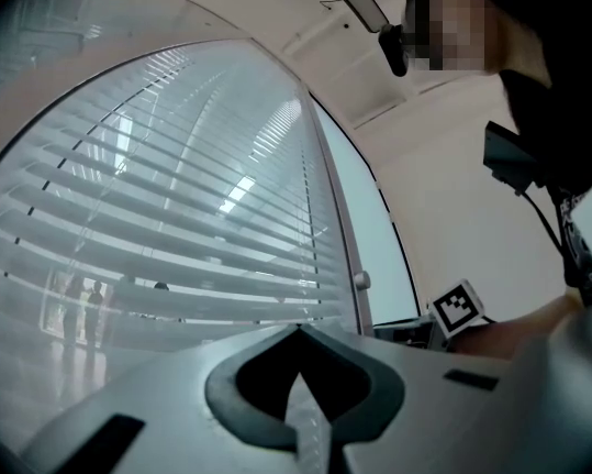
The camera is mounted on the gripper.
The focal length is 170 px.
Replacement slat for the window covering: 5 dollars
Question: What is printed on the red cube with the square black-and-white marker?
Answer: The cube with the marker is white, not red, and it shows a blocky black-and-white pattern.

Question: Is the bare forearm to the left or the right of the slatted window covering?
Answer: The bare forearm is to the right of the slatted window covering.

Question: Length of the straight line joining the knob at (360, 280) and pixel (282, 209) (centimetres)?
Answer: approximately 17.9 centimetres

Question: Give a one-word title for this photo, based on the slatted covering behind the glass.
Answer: Blinds

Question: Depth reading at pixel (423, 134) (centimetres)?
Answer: approximately 142.0 centimetres

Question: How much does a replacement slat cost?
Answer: A replacement slat costs 5 dollars.

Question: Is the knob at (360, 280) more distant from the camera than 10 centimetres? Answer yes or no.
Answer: yes

